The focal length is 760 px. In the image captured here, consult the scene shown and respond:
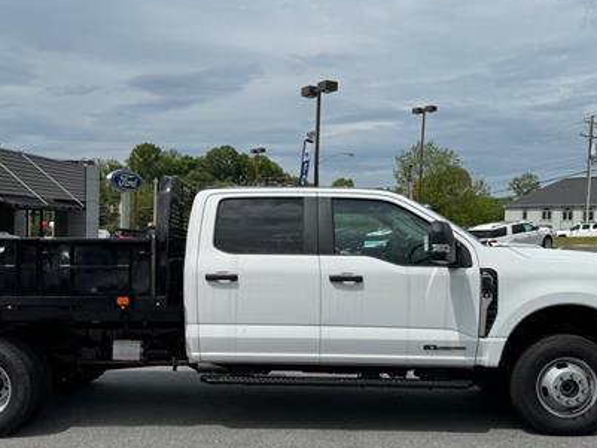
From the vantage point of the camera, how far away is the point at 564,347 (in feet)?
20.1

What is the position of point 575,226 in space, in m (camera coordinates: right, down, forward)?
(28.42, 0.37, 80.10)

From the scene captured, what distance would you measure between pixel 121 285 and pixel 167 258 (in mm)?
456

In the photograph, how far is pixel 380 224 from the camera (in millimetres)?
6315

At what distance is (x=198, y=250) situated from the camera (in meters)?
6.30

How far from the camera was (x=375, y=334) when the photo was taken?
20.2 feet

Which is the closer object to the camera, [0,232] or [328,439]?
[328,439]

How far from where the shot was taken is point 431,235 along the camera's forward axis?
599 centimetres

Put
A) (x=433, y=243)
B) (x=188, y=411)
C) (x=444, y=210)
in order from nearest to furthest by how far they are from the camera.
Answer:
(x=433, y=243)
(x=188, y=411)
(x=444, y=210)

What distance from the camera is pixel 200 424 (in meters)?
6.57

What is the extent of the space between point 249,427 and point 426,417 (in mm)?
1631

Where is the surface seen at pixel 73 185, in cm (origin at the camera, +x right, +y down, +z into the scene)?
(-1136, -196, 3823)

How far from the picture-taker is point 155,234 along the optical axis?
6.25 meters

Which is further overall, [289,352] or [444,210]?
[444,210]

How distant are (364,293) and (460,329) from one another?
2.71 feet

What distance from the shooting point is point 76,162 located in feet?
132

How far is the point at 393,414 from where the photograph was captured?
22.9 feet

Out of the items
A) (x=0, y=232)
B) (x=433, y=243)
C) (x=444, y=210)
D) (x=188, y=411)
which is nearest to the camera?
(x=433, y=243)

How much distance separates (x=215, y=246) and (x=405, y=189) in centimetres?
6136

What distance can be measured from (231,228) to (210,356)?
108cm

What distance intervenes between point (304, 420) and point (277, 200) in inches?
78.1

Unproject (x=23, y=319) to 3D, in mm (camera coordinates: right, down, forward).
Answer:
(-2328, 804, 6320)

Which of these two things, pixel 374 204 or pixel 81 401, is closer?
pixel 374 204
